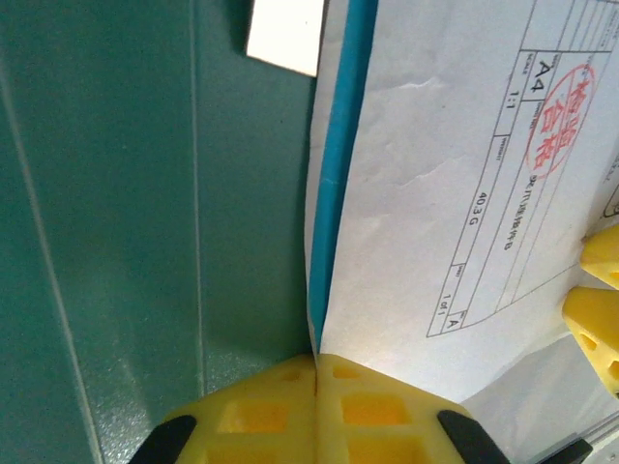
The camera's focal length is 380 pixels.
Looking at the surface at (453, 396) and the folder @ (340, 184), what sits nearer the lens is the folder @ (340, 184).
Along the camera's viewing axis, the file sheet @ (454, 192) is 8cm out.
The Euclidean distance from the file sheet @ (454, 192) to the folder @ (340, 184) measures 3cm.
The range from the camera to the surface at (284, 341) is 8cm.
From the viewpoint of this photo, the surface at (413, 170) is 7cm away.
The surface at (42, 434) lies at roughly 6cm from the camera.
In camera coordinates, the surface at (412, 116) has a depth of 6cm.
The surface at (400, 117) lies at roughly 6cm from the camera.
